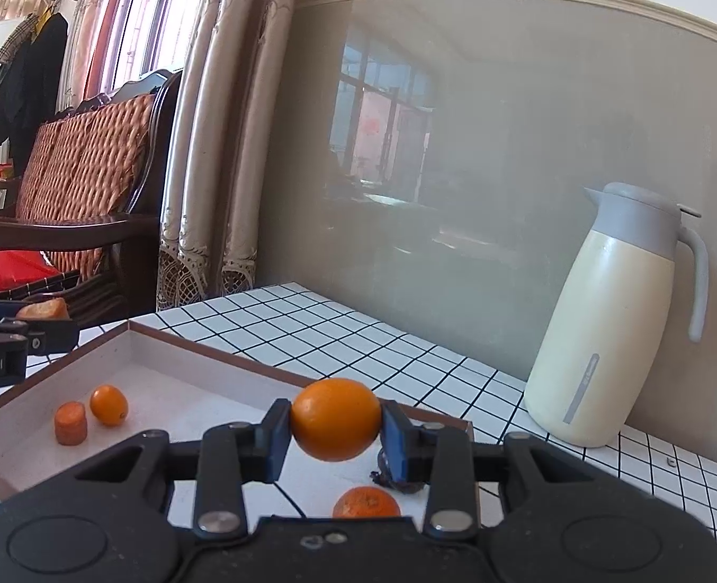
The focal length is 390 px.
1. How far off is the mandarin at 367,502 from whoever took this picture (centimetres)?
approx. 21.6 centimetres
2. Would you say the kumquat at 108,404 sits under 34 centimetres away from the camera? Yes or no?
yes
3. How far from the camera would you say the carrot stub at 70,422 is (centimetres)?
approx. 22.3 centimetres
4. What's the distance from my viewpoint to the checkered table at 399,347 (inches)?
approx. 20.9 inches
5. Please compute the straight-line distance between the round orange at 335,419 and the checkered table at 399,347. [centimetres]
approx. 40.7 centimetres
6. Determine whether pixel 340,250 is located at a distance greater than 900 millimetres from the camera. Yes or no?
no
